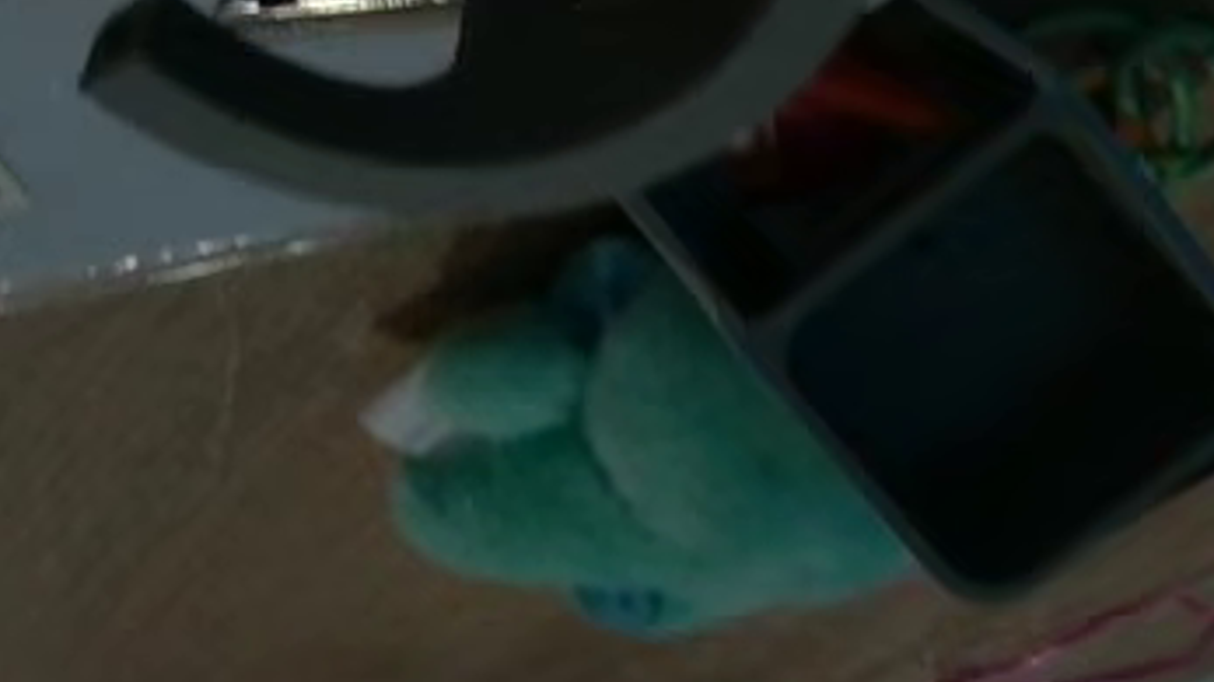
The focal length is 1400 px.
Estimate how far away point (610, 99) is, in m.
0.113
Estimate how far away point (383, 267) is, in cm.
19.9
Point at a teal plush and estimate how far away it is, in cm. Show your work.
Pixel: (617, 470)
Endpoints: (474, 330), (725, 622)
Apparent span = √((725 − 474)² + (622 − 330)²) = 385 px
Physical span ≈ 5.6 cm
Distance from the camera = focal length × physical span ÷ apparent span = 1400 × 5.6 ÷ 385 = 20.4 cm
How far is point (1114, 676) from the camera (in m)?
0.451
